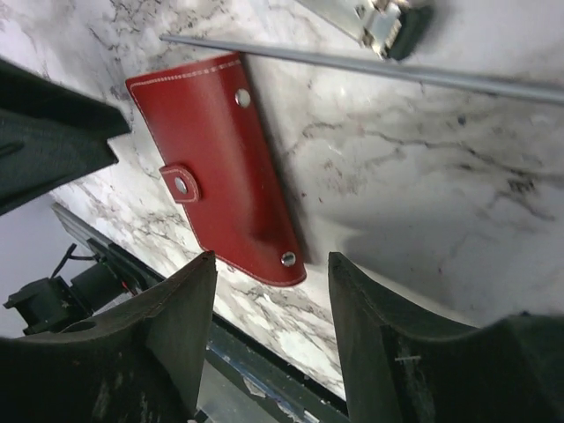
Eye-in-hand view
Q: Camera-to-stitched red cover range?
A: The stitched red cover sits about 14.2cm away.
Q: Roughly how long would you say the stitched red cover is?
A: Probably 10.1cm.
